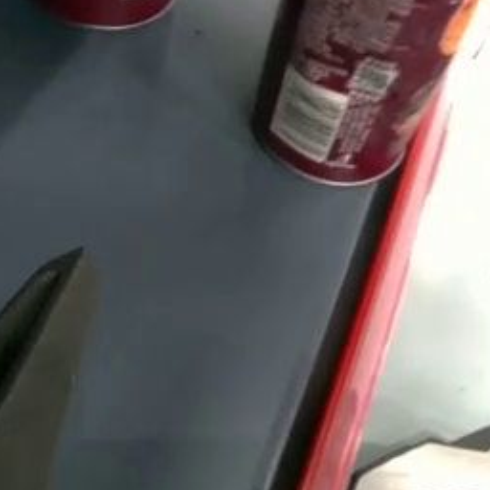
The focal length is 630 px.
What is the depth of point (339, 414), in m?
0.218
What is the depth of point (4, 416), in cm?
8.7
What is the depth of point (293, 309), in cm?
21.9
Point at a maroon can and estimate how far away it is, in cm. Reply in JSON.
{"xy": [378, 6], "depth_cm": 18.7}
